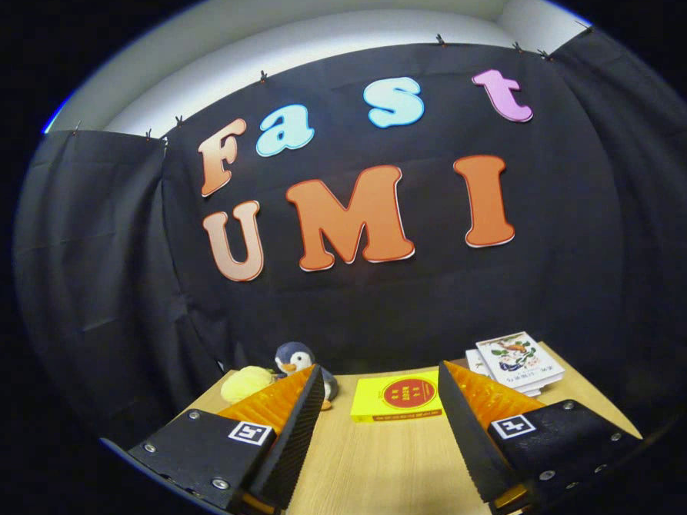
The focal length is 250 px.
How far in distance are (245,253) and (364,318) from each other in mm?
505

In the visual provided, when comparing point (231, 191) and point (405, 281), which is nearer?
point (405, 281)

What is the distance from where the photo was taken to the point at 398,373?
2.133 feet

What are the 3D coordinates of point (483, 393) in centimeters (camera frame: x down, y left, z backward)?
(7.5, -6.5, -9.1)

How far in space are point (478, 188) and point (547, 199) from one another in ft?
0.790

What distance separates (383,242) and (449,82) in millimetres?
692

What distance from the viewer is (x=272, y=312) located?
0.885 metres

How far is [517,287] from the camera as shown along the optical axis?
632mm

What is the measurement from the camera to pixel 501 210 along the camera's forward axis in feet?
2.043

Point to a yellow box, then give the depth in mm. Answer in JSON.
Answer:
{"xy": [399, 398], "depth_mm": 483}

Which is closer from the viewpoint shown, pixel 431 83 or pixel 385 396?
pixel 385 396

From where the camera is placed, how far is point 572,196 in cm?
53.7

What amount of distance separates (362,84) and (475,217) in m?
0.659

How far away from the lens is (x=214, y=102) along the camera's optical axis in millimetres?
889

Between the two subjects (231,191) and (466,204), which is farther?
(231,191)

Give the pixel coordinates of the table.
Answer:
[382,462]

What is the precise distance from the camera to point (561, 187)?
0.547 m

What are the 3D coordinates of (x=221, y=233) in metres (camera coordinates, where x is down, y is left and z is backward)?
(-0.110, 0.481, -0.912)

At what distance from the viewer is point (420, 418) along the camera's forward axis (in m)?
0.428
